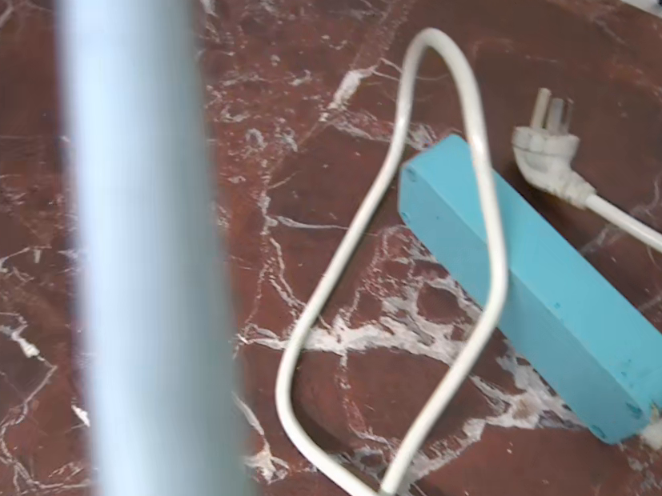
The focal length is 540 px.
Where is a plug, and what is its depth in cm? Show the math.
Position in the image: (543, 142)
Opposite edges: (535, 102), (562, 199)
Size in the image = √((562 - 535)² + (199 - 102)²) = 101 px
True size ≈ 5.5 cm
Distance = focal length × true size / size in the image = 540 × 5.5 / 101 = 29.4 cm
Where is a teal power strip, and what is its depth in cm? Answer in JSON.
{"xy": [575, 328], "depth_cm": 23.5}
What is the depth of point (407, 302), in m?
0.297
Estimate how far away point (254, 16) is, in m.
0.380
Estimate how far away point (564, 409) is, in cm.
27.2
